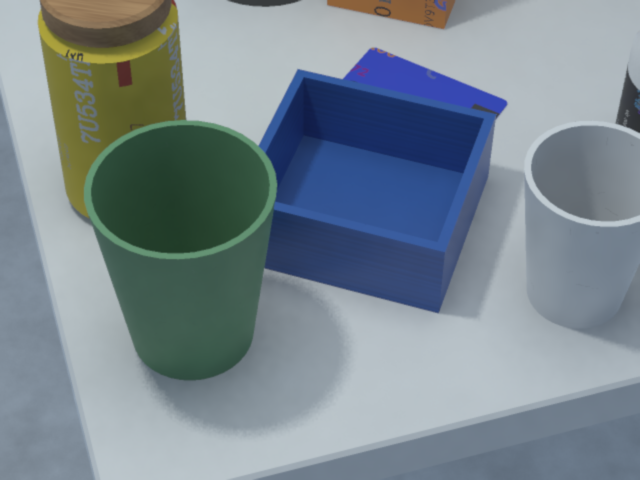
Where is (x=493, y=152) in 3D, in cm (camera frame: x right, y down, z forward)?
(9.1, -4.6, 80.8)

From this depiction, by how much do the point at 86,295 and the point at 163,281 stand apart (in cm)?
11.2

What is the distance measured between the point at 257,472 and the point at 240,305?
0.074m

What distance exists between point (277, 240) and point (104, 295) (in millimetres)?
88

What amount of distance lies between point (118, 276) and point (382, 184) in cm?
18.2

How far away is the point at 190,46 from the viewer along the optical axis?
2.829 ft

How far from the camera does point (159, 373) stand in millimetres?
709

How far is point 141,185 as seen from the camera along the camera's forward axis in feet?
2.268

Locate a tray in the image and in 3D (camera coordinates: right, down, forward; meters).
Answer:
(376,184), at (0.029, -0.028, 0.787)

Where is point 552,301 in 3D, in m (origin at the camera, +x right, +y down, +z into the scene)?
(0.109, 0.029, 0.718)

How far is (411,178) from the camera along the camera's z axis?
2.593ft

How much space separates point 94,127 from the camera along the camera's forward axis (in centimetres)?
71.4

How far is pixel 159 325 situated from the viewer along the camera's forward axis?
671 millimetres

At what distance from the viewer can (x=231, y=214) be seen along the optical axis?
0.703 meters

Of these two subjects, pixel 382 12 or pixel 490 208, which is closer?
pixel 490 208

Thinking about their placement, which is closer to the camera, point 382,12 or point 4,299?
point 382,12

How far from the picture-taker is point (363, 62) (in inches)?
33.58

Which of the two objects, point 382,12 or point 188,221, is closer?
point 188,221
